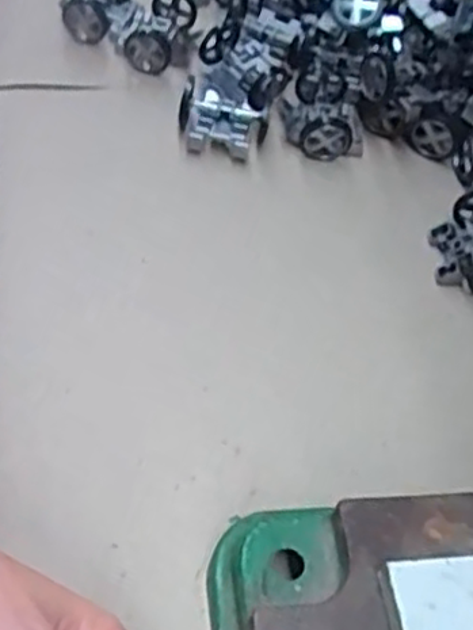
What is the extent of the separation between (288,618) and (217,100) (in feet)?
0.914

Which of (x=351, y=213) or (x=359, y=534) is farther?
(x=351, y=213)

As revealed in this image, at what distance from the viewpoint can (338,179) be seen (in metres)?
0.446

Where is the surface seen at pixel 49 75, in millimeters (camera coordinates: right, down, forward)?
(-109, -140, 472)

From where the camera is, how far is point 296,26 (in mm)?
483

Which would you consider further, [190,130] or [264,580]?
[190,130]

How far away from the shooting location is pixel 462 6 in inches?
19.49

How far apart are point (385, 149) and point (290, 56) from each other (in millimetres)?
77

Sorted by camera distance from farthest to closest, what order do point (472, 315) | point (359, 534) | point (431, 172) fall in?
point (431, 172), point (472, 315), point (359, 534)

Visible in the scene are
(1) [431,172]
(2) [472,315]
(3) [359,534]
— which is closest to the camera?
(3) [359,534]

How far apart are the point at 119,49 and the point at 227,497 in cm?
27.0

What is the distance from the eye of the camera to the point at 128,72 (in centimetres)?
46.8

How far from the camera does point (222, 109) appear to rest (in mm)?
444

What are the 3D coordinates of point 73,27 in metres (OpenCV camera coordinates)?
(-0.094, -0.166, 0.468)

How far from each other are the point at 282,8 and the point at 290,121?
8.4cm

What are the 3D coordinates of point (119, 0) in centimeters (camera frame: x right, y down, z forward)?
(-7.1, -19.1, 49.4)

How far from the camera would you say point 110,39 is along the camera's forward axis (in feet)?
1.548

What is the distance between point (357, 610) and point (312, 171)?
24.3 cm

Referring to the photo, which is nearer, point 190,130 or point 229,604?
point 229,604

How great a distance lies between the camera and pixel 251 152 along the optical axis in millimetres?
443

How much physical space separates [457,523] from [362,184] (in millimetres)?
205

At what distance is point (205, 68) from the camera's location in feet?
1.530

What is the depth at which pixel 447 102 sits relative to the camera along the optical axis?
0.445 meters
